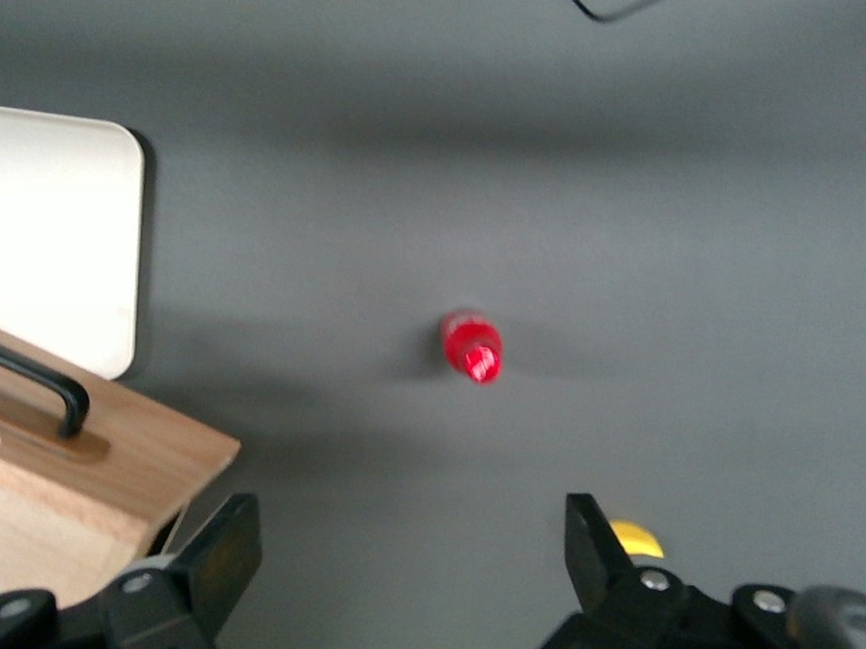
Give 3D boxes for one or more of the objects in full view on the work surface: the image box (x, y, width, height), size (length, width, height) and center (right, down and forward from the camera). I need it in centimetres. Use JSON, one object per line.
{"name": "red bottle", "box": [441, 310, 62, 74], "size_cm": [4.4, 4.3, 18.5], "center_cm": [3.0, 0.8, 48.8]}

